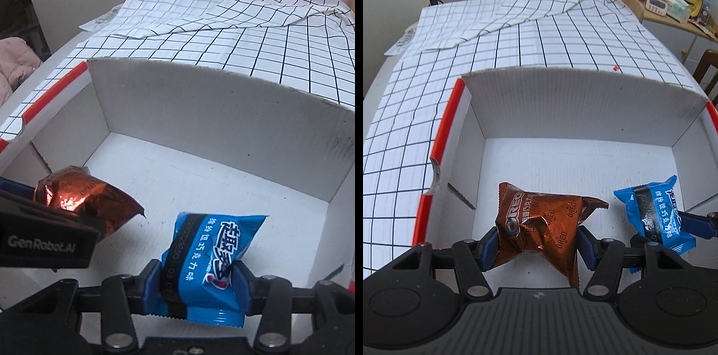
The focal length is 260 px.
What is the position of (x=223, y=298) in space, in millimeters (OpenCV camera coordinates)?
(23, 61, 119)

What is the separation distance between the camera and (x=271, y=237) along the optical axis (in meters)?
0.223

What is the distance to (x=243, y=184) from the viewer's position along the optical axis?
25.9cm

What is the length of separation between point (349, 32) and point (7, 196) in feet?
2.346

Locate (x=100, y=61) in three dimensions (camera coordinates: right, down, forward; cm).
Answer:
(-8.2, -12.3, 24.6)

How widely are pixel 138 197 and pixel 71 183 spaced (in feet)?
0.322

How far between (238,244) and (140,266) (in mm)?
114

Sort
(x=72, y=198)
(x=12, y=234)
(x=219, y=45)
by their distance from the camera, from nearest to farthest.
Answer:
(x=12, y=234) < (x=72, y=198) < (x=219, y=45)

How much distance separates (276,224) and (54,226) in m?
0.199

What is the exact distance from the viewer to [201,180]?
0.886 ft

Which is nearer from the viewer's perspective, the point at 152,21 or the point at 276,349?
the point at 276,349

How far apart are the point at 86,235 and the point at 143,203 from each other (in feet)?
0.508

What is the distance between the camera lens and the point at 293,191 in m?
0.247

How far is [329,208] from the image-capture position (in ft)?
0.734

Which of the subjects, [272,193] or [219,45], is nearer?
[272,193]

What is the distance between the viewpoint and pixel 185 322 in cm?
18.6

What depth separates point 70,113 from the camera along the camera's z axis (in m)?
0.256

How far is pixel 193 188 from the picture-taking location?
265 mm

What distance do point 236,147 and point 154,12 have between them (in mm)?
574

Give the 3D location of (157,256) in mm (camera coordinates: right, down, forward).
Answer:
(-18, 70, 225)

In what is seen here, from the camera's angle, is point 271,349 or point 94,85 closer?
point 271,349

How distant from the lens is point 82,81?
0.837 ft

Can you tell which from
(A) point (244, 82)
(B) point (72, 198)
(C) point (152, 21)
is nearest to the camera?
(B) point (72, 198)
